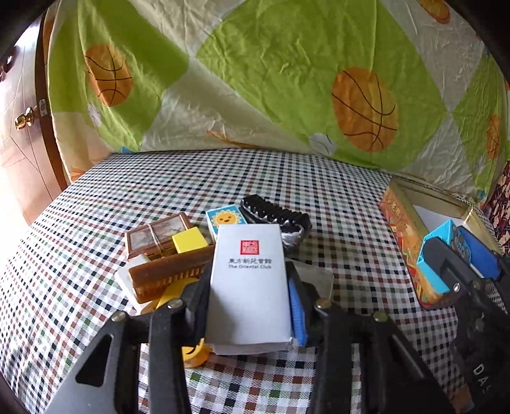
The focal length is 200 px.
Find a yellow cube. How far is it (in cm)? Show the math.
Position in the image: (190, 241)
Edges: (174, 246), (203, 236)
Apparent size = √((203 - 174)² + (246 - 236)²) = 31 px
True size ≈ 2.6 cm
Distance from the camera = focal length × true size / apparent size = 200 × 2.6 / 31 = 16.8 cm
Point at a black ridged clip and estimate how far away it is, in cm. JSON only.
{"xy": [274, 213], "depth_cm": 16.9}
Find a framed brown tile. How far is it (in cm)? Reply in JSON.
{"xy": [156, 234], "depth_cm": 17.8}
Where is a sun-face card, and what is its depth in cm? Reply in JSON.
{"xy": [224, 218], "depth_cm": 17.9}
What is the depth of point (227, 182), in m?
0.287
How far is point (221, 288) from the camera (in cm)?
9.3
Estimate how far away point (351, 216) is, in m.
0.240
